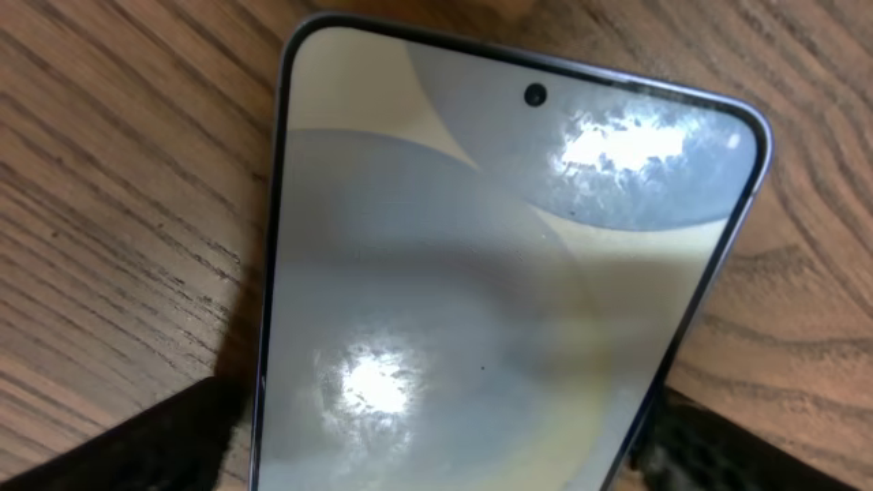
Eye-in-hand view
horizontal and vertical end effector correction for the phone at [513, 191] - Right by 0.014 m; up by 0.047 m.
